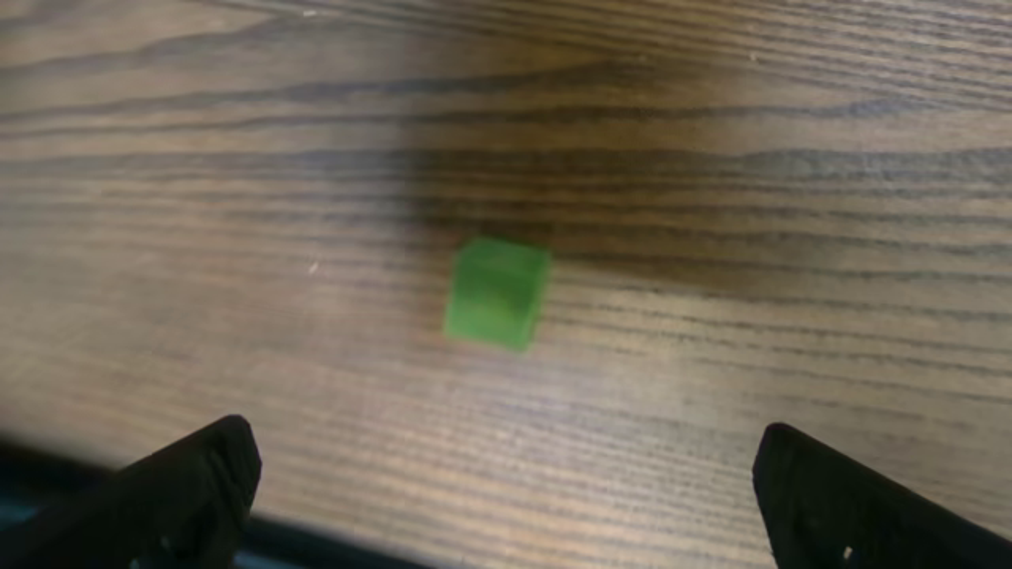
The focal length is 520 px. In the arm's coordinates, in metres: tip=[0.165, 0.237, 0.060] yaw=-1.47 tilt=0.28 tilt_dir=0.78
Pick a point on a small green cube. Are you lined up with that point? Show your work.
Small green cube: at (498, 293)
Where the gripper would land: (551, 315)
Gap right in the image ≈ -0.013 m
Gap up in the image ≈ 0.015 m
Image right, in the arm's axes = (cos(yaw), sin(yaw)) = (cos(-1.47), sin(-1.47)) = (0.101, -0.995)
Image up, in the arm's axes = (-sin(yaw), cos(yaw)) = (0.995, 0.101)
Move = gap right * image right + gap up * image up = -0.013 * (0.101, -0.995) + 0.015 * (0.995, 0.101) = (0.014, 0.014) m
Goal = tip + move = (0.165, 0.237) + (0.014, 0.014) = (0.179, 0.251) m
Distance to move = sqrt(0.014^2 + 0.014^2) = 0.01980 m
Lined up (within 0.02 m)? 0.01980 < 0.02, so yes
